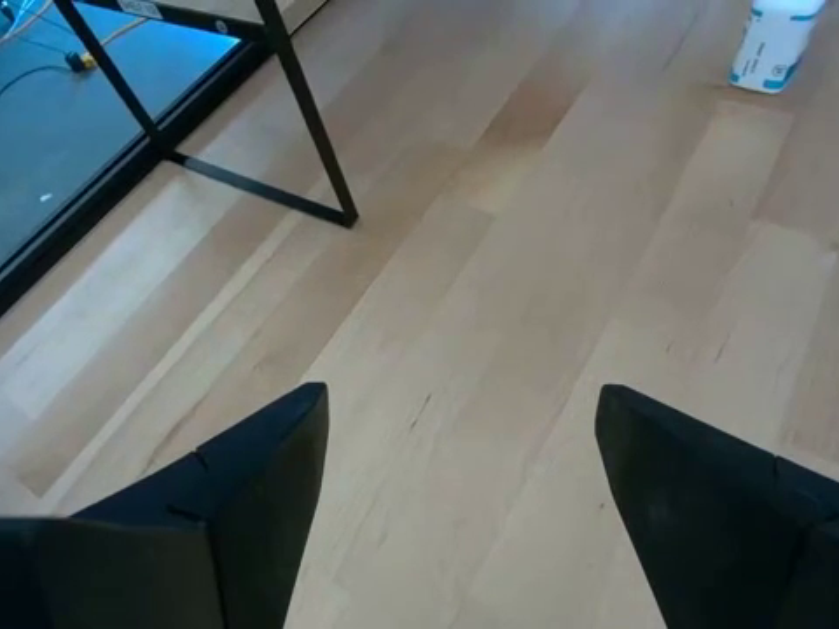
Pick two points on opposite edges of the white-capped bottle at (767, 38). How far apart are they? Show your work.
Real size ~ 3.8 cm
Opposite edges: (745, 31), (803, 50)
Size in pixels = sqrt((803 - 745)**2 + (50 - 31)**2) = 61 px
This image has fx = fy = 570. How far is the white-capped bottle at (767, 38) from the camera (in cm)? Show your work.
Depth = focal length * real size / size in pixels = 570 * 3.8 / 61 = 35.5 cm
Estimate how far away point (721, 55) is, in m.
0.419
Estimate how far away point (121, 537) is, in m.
0.049
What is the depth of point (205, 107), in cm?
49.7
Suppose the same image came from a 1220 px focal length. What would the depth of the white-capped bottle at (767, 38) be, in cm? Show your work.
Depth = focal length * real size / size in pixels = 1220 * 3.8 / 61 = 76.0 cm
